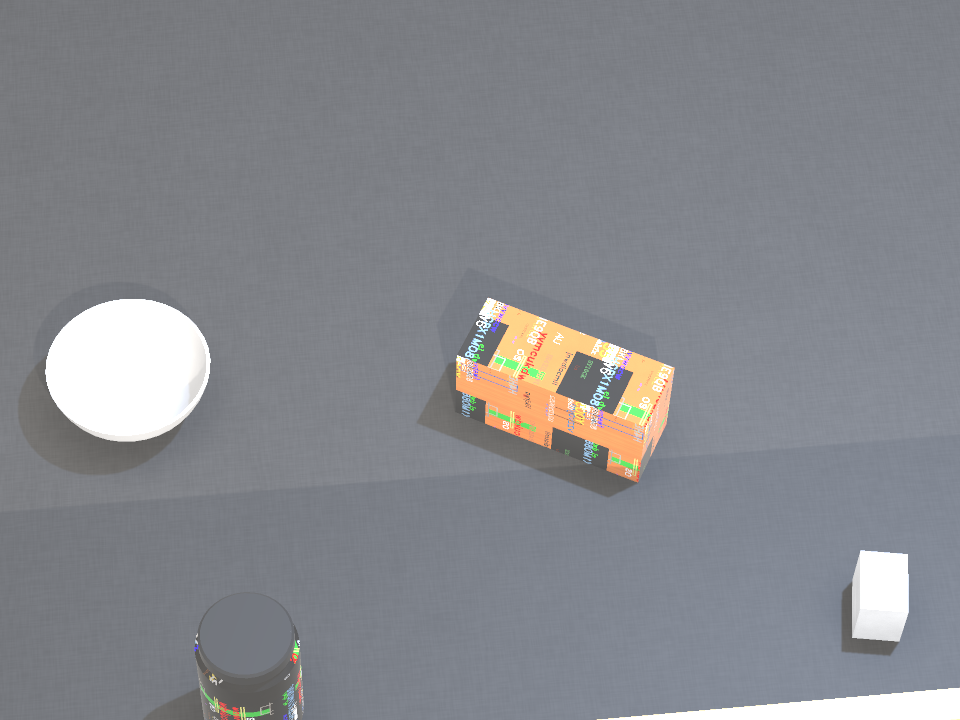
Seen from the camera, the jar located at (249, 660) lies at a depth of 2.0 m.
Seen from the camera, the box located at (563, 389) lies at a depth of 2.2 m.
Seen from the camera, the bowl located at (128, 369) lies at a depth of 2.3 m.
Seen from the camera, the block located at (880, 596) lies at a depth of 2.2 m.
